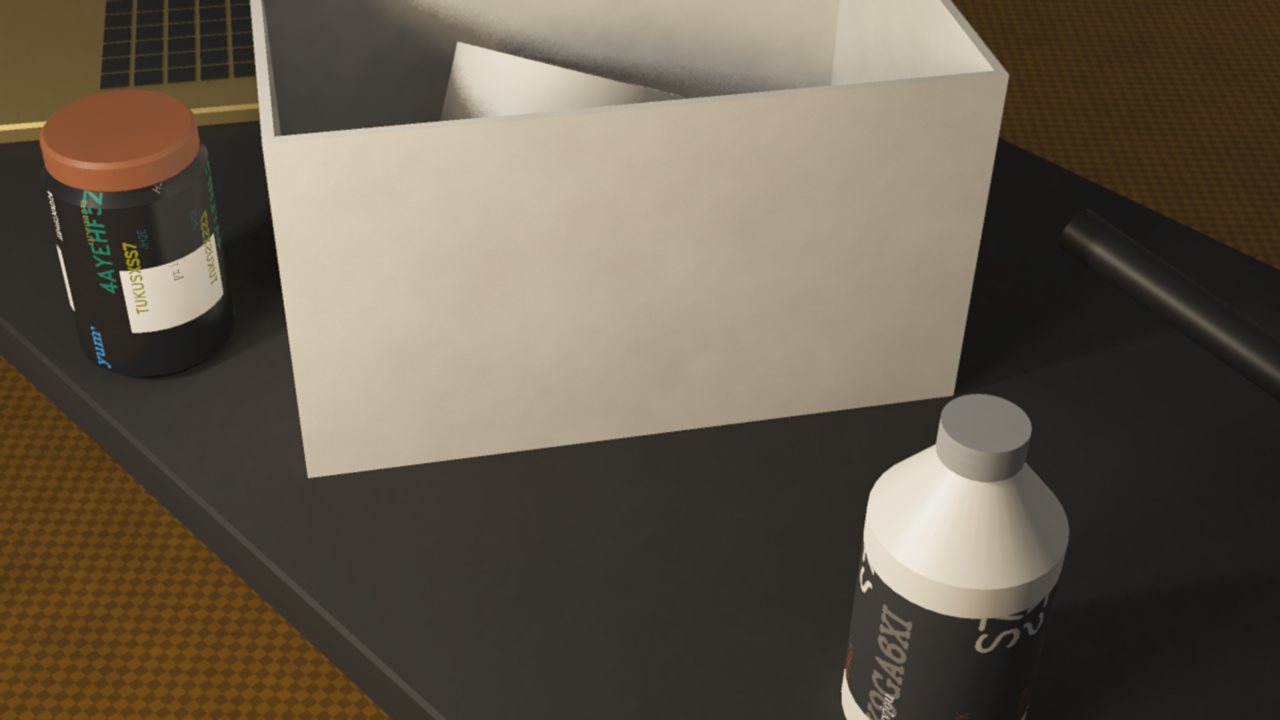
| distance the jar at 137,232 to the bottle at 956,575 | 391 millimeters |
| depth reading for the bottle at 956,575 | 567 millimeters |
| the jar at 137,232 depth estimate | 743 millimeters |
| estimated depth of the spot at 883,304 | 757 millimeters |
